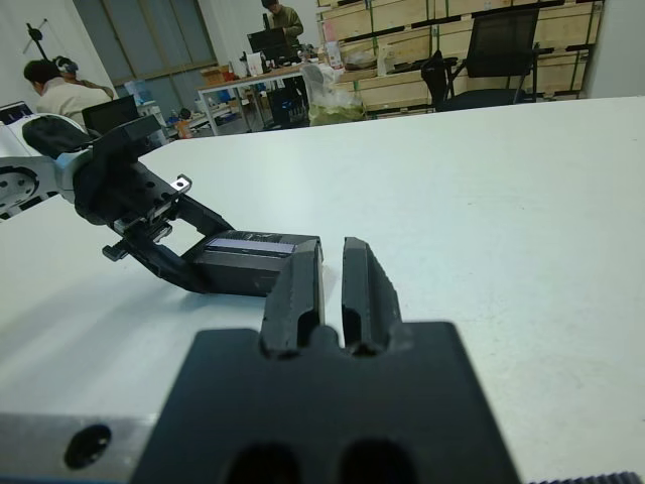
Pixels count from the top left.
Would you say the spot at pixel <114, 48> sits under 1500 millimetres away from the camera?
No
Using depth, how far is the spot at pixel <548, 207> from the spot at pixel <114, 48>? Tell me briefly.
Estimated: 4815 millimetres.
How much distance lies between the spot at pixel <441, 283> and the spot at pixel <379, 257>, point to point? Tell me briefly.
Somewhere around 62 millimetres.
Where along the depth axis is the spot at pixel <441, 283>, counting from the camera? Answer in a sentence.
It's about 229 millimetres away.
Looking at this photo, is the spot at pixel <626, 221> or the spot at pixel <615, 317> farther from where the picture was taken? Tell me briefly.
The spot at pixel <626, 221>, I'd say.
